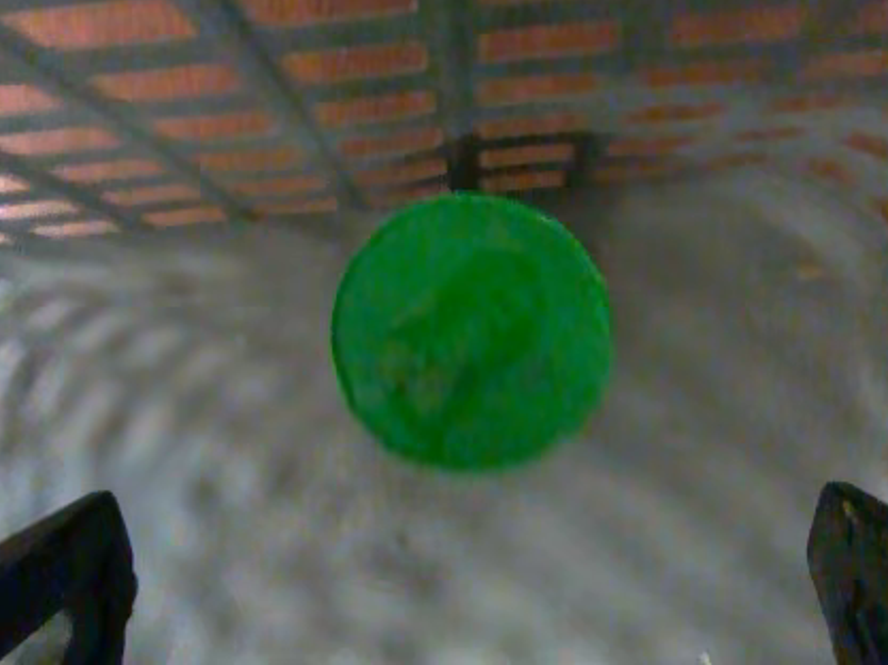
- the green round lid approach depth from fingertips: 2.8 inches
